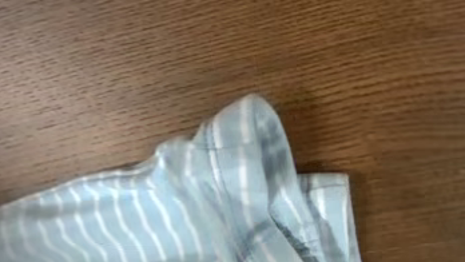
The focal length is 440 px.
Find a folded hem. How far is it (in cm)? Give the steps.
Position in the image: (269, 223)
Opposite edges: (234, 231), (347, 191)
Span in pixels = √((347 - 234)² + (231 - 191)²) = 120 px
Real span ≈ 5.4 cm
Distance = focal length · real span / span in pixels = 440 · 5.4 / 120 = 19.8 cm
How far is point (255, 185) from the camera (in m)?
0.186
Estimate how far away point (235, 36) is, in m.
0.191
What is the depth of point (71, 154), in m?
0.213
